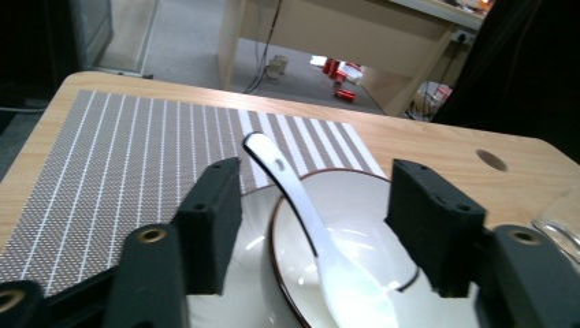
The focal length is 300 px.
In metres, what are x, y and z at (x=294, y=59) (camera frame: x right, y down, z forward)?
(0.052, -0.837, 2.387)

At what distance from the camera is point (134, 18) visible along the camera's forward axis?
6.670 feet

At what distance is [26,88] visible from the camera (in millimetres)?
1004

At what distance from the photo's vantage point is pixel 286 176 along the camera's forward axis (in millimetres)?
146

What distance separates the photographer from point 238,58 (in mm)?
2027

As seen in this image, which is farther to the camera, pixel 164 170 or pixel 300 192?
pixel 164 170

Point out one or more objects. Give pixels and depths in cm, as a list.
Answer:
- spoon handle [277,167]: 14.6 cm

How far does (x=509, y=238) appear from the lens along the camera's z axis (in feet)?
0.201

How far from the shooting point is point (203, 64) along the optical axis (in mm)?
1835

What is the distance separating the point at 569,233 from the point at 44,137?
488mm

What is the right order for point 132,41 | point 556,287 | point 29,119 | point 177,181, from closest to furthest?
point 556,287 < point 177,181 < point 29,119 < point 132,41

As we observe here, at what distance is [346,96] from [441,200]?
2107mm

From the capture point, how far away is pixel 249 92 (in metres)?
1.749

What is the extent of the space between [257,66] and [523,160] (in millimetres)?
1799

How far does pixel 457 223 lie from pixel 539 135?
1540mm

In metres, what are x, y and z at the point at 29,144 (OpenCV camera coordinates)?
(-0.190, -0.014, 0.215)

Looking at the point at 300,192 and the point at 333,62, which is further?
the point at 333,62

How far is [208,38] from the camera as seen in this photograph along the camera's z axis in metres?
2.156
